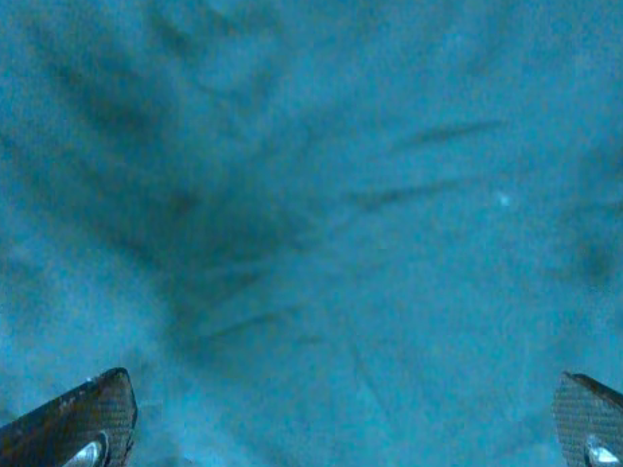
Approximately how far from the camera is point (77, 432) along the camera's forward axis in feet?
0.26

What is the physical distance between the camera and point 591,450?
7.9 centimetres

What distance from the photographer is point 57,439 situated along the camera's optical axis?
0.07 m

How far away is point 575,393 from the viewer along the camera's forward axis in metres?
0.08

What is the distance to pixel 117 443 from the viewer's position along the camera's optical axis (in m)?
0.09

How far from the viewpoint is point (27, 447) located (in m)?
0.07

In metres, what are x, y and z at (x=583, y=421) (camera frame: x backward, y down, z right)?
(-0.080, 0.037, 0.053)

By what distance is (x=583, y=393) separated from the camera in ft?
0.26

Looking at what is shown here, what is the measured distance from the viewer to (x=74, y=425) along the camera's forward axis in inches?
3.07

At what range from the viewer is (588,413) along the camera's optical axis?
0.08m
